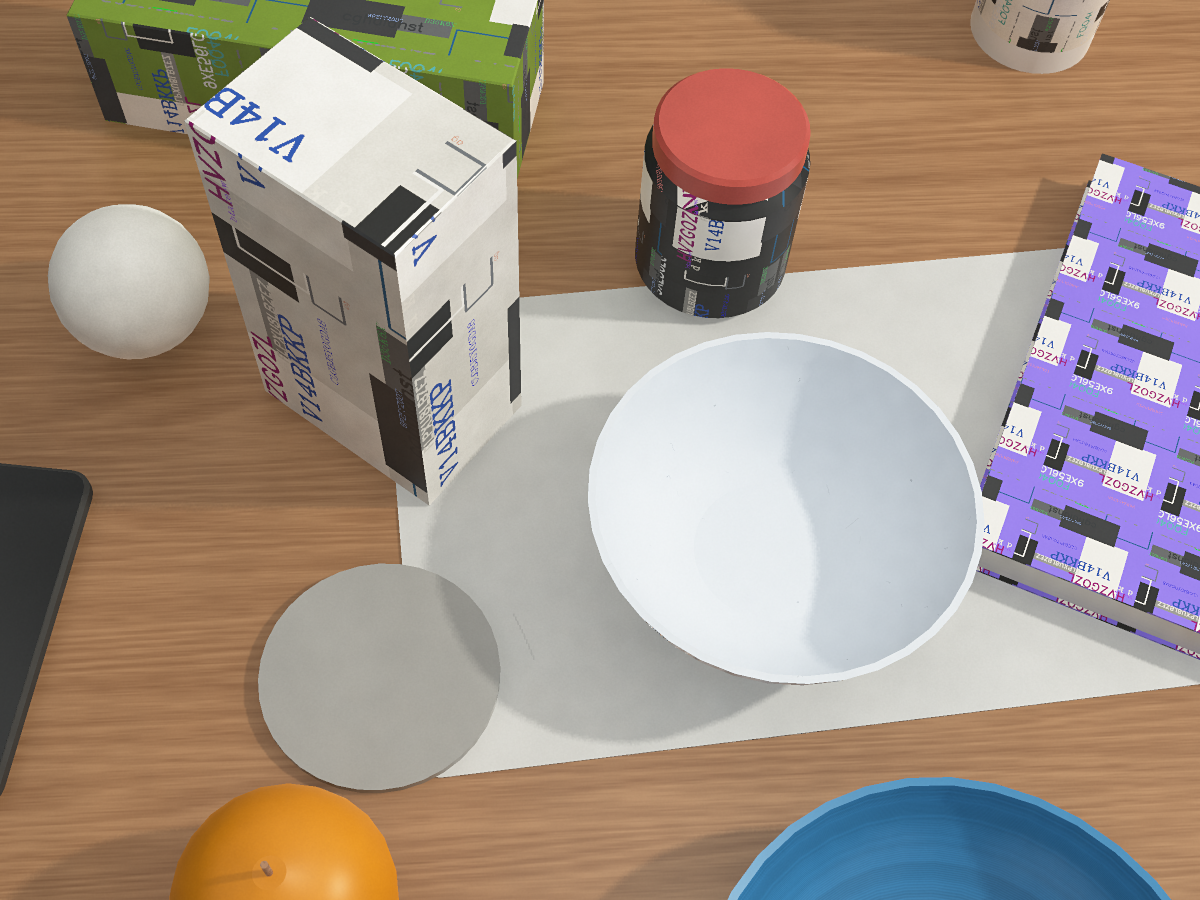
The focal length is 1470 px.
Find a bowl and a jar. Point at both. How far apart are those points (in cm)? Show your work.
Bowl: at (786, 508), depth ≈ 62.4 cm
Jar: at (721, 192), depth ≈ 59.9 cm
Offset in the image plane ≈ 13.3 cm
Depth offset = 62.4 - 59.9 = 2.5 cm
Straight-line distance = √(offset in the image plane² + depth offset²) = √(13.3² + 2.5²) = 13.5 cm
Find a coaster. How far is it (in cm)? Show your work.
Position in the image: (379, 678)
Edge pixels: (258, 678), (499, 678)
Size in the image = 499 - 258 = 241 px
True size ≈ 9.5 cm
Depth = focal length · true size / size in the image = 1470 · 9.5 / 241 = 57.9 cm
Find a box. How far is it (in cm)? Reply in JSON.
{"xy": [369, 252], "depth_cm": 48.2}
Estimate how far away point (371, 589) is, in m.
0.598
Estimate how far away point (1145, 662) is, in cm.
59.9
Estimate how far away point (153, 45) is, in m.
0.671
